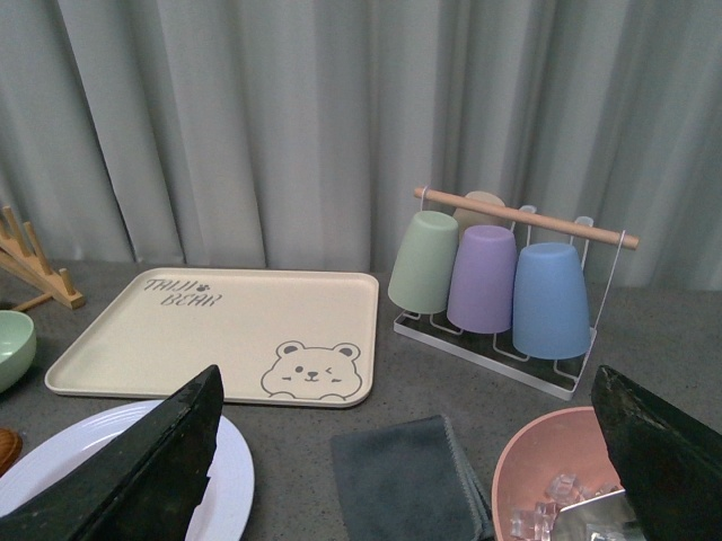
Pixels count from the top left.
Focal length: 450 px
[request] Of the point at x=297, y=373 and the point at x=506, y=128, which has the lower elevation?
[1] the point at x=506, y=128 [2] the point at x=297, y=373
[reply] [2] the point at x=297, y=373
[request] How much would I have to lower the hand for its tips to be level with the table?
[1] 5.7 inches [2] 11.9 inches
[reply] [2] 11.9 inches
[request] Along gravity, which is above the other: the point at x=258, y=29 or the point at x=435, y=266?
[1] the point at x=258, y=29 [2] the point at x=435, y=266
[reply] [1] the point at x=258, y=29
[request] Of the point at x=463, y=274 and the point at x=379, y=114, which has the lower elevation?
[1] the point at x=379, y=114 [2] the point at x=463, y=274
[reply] [2] the point at x=463, y=274
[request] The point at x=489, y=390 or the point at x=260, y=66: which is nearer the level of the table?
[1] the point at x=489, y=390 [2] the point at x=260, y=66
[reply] [1] the point at x=489, y=390
